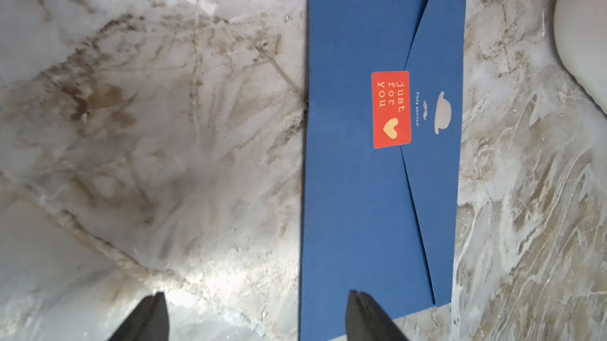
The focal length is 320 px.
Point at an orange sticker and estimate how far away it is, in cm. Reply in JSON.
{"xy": [390, 110], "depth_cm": 17.0}
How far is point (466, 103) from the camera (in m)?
0.196
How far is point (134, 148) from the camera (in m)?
0.121
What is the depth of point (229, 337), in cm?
13.9
